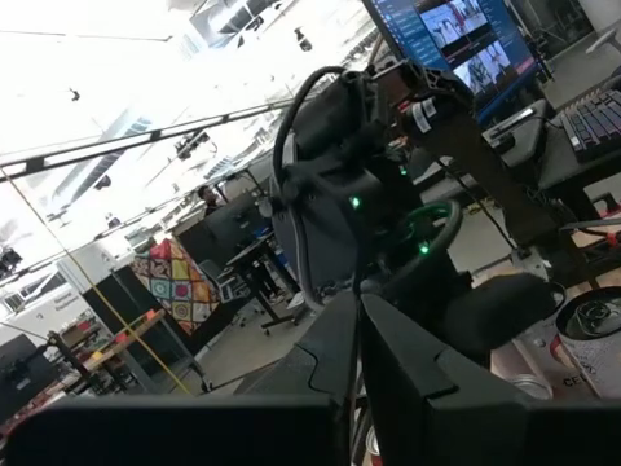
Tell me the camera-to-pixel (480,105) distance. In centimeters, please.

110.5cm

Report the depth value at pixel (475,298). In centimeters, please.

26.1cm

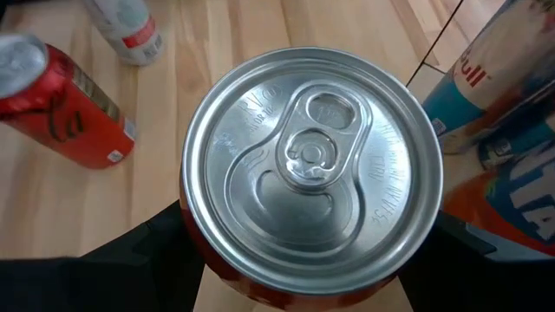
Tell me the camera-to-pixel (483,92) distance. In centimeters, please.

16.8cm

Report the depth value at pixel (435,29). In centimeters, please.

34.7cm

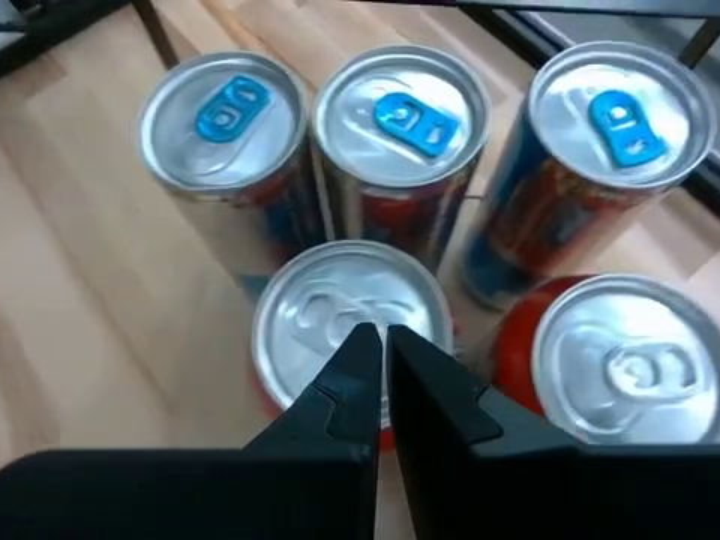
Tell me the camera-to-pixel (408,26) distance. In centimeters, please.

38.8cm

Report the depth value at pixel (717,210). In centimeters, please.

32.1cm

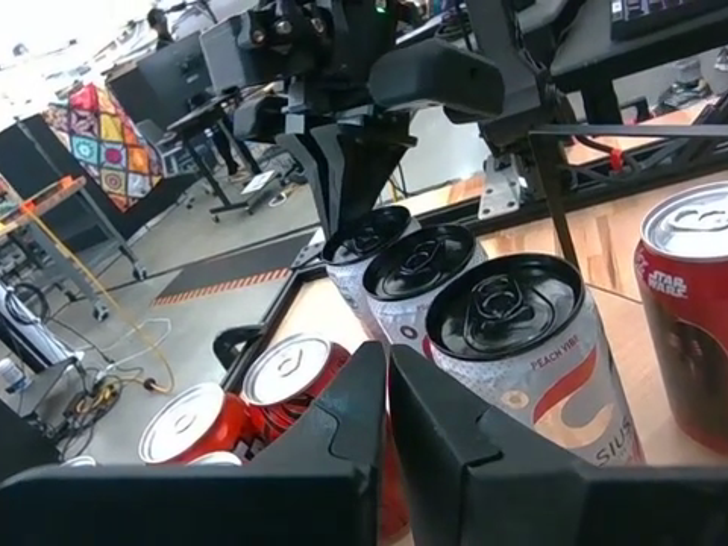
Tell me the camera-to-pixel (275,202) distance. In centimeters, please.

422.0cm

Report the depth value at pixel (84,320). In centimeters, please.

396.7cm

